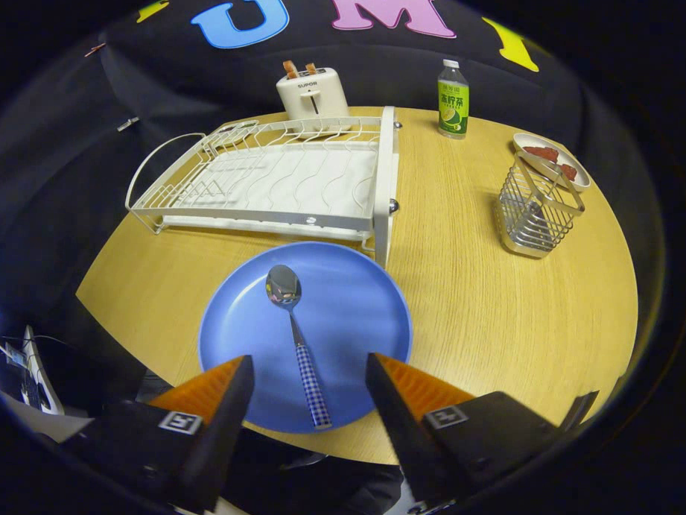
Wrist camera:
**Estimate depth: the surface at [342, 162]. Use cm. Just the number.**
36.3

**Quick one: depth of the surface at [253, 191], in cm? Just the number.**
35.4

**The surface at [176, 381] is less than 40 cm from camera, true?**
Yep.

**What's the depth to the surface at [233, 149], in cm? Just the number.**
48.7

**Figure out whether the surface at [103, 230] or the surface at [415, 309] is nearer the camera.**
surface at [415, 309]

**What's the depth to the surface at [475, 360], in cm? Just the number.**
18.0

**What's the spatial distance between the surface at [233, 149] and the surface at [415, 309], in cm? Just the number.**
54.9

